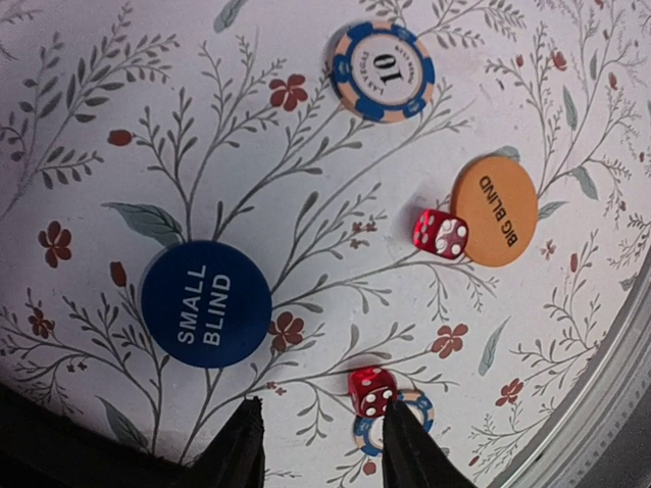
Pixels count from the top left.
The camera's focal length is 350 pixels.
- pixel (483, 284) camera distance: 14.4 centimetres
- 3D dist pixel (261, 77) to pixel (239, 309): 8.3 centimetres
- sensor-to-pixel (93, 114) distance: 10.0 centimetres
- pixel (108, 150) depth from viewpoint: 10.4 centimetres
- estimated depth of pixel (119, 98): 10.2 centimetres
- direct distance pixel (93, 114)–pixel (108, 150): 1.5 centimetres
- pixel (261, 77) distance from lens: 11.1 centimetres
